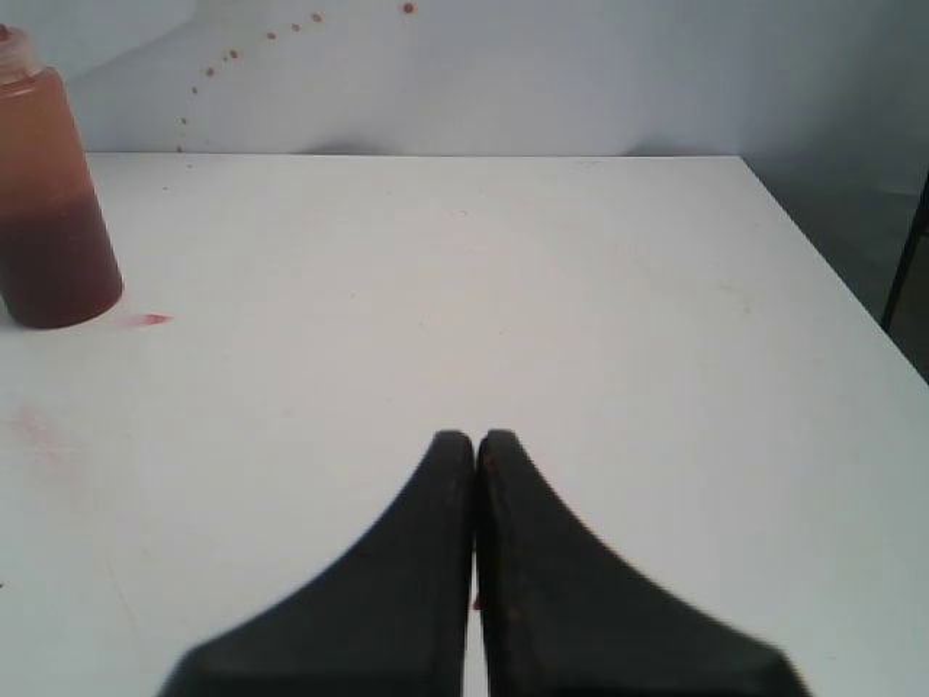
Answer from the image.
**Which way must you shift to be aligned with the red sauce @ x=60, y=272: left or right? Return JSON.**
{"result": "left"}

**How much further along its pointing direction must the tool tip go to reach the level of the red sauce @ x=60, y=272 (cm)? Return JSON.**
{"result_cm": 32.7}

